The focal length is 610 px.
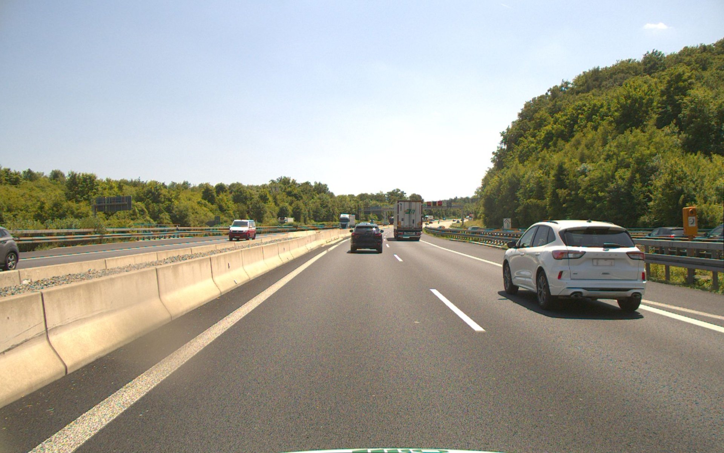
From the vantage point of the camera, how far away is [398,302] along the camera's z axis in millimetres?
12434

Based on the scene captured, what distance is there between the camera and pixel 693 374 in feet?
21.5

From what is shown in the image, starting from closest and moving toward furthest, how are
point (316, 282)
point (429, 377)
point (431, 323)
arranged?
1. point (429, 377)
2. point (431, 323)
3. point (316, 282)

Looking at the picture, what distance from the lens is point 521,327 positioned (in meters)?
9.41

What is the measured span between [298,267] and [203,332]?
43.3ft

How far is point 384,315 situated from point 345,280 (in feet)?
22.2

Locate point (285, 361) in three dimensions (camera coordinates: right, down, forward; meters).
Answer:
(-0.94, 1.50, 6.95)

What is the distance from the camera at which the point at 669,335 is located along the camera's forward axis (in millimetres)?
8880

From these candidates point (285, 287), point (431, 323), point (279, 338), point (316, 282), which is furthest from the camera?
point (316, 282)

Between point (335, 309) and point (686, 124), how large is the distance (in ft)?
268

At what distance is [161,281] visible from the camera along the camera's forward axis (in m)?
9.72

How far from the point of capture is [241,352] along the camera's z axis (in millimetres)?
7425

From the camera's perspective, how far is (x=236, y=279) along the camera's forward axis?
15.0 metres

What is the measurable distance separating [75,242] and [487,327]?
39330mm

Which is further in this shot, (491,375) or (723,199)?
(723,199)

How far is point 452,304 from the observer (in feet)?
40.0

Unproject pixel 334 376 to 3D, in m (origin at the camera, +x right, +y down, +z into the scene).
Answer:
(-0.34, 1.50, 6.25)

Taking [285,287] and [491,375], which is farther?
[285,287]

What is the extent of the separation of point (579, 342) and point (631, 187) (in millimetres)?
68703

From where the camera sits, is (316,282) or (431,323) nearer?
(431,323)

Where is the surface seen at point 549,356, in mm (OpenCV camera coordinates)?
(2189, 1530, 7326)

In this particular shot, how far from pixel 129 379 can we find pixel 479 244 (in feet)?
163

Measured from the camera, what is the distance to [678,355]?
7.41 meters
